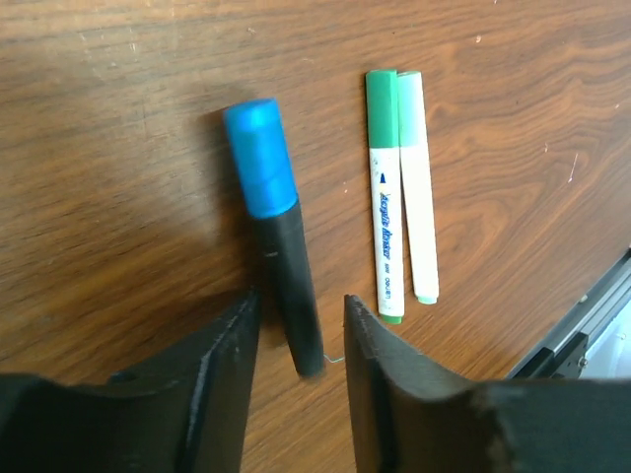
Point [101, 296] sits 12cm from the camera.
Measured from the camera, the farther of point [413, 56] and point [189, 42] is point [413, 56].
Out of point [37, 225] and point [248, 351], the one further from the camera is point [248, 351].
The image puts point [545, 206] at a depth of 30cm.
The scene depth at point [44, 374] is 11cm.
